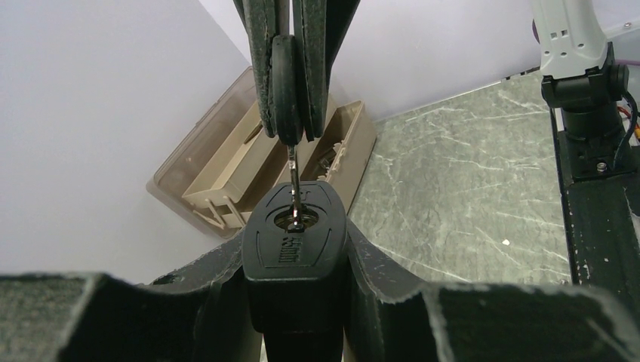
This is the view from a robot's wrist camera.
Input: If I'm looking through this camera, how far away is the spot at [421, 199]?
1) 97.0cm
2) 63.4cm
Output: 2)
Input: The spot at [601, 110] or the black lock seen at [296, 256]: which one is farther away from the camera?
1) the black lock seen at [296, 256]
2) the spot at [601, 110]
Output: 2)
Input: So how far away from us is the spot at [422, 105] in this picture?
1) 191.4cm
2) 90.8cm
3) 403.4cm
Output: 2)
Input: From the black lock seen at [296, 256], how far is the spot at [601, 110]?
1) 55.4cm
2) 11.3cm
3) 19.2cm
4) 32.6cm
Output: 1)
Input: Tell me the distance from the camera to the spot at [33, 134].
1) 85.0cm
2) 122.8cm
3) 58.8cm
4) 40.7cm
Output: 3)
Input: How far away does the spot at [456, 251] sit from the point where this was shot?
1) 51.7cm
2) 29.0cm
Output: 1)
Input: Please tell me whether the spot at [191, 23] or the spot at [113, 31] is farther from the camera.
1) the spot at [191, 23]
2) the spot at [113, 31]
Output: 1)
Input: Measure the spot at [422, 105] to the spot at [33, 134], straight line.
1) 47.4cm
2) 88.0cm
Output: 2)
